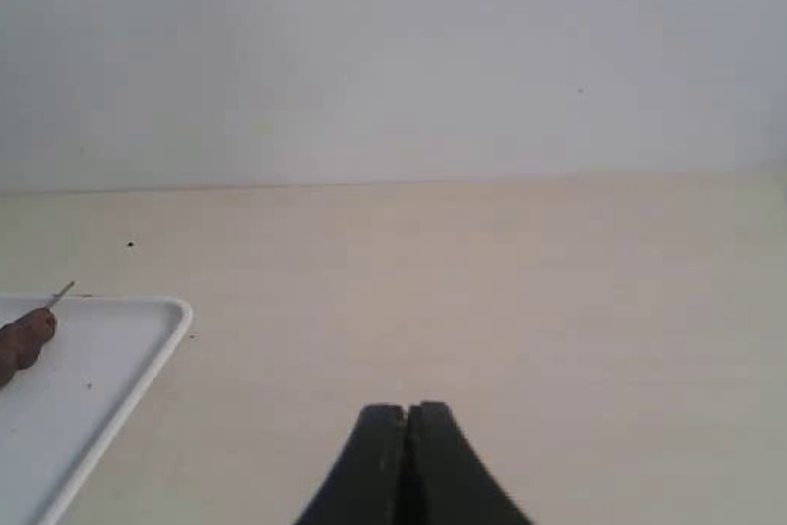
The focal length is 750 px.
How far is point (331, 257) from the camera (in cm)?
57.6
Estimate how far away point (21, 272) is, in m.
0.591
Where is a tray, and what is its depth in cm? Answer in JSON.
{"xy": [91, 404], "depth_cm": 43.9}
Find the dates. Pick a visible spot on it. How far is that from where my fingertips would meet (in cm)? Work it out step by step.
Where the fingertips would meet: pixel (402, 461), depth ≈ 12.0 cm
Dates: pixel (12, 346), depth ≈ 45.9 cm
Forward = object depth - fingertip depth = 45.9 - 12.0 = 33.9 cm
Right of the fingertips ≈ -23.3 cm
Down from the fingertips ≈ 2.4 cm
Distance = √(forward² + right² + down²) = √(33.9² + (-23.3)² + 2.4²) = 41.2 cm
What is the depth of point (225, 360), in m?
0.469
